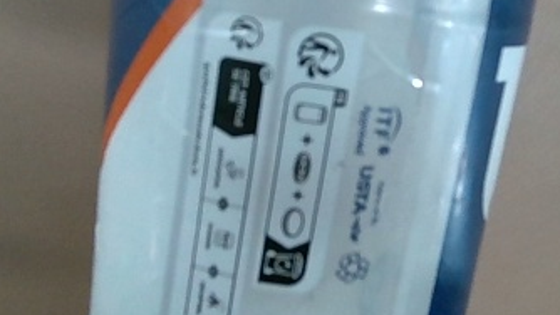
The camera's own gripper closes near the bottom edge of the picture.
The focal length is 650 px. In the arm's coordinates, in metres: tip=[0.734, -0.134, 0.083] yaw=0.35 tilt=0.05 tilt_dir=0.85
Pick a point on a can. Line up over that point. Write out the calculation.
Can: at (317, 168)
Going straight down, the gripper lands at: (281, 207)
Offset right in the image ≈ 0.008 m
Offset up in the image ≈ 0.051 m
Image right, in the arm's axes = (cos(yaw), sin(yaw)) = (cos(0.35), sin(0.35)) = (0.939, 0.343)
Image up, in the arm's axes = (-sin(yaw), cos(yaw)) = (-0.343, 0.939)
Move = offset right * image right + offset up * image up = 0.008 * (0.939, 0.343) + 0.051 * (-0.343, 0.939) = (-0.010, 0.051) m
Target = tip + move = (0.734, -0.134) + (-0.010, 0.051) = (0.724, -0.083) m
Distance to move = sqrt((-0.010)^2 + 0.051^2) = 0.052 m
Lined up already (within 0.02 m)? 0.052 >= 0.02, so no
